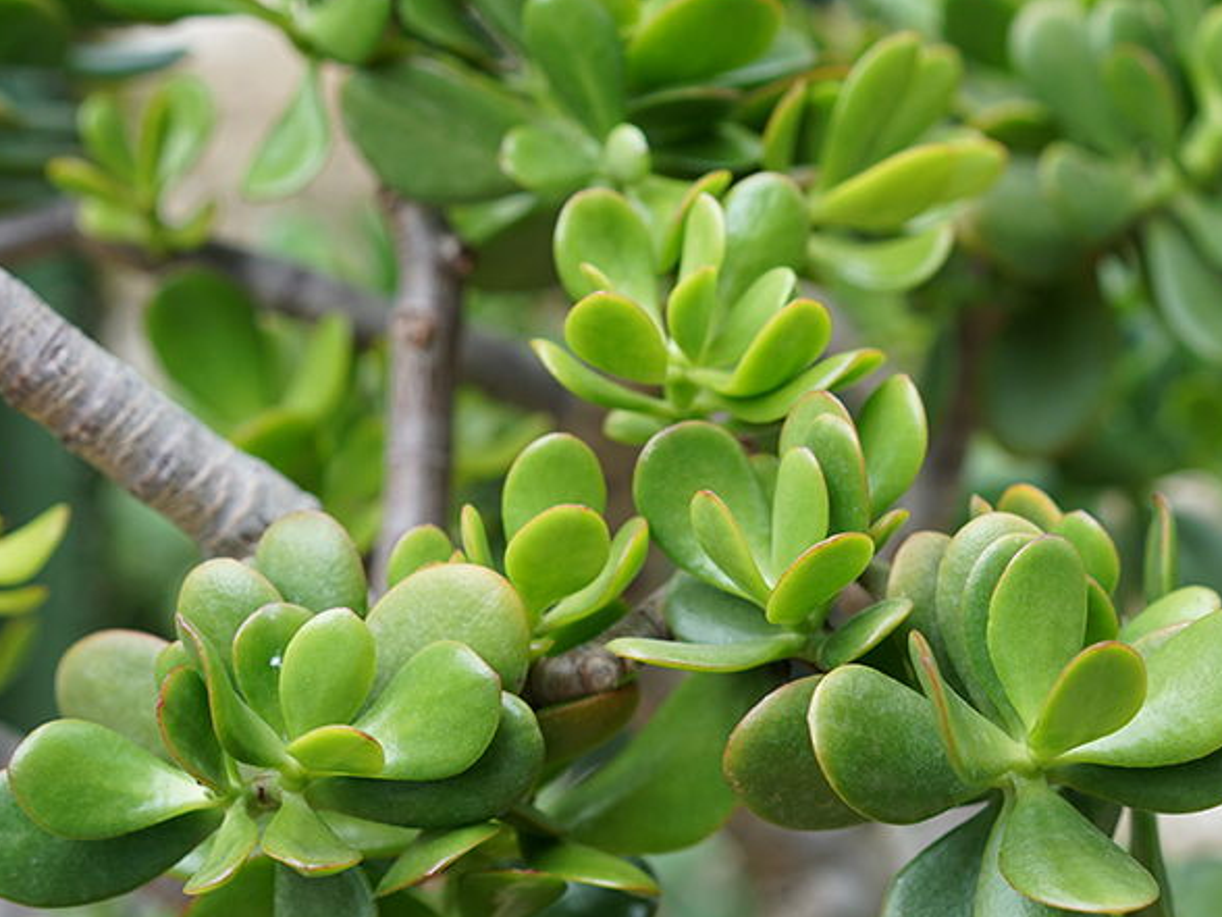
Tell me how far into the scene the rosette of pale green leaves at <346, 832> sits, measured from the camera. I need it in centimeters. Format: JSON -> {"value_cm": 30.0}
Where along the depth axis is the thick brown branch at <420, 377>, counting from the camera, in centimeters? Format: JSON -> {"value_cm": 38.2}
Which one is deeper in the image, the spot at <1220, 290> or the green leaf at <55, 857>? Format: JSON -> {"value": "spot at <1220, 290>"}
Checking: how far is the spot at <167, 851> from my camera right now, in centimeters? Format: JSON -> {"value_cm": 30.0}
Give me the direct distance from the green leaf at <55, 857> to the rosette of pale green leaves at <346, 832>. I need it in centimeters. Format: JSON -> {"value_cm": 4.4}
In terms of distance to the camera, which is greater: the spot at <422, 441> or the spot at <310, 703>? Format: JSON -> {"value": "spot at <422, 441>"}
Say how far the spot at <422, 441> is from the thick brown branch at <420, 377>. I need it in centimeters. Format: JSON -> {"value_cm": 1.5}
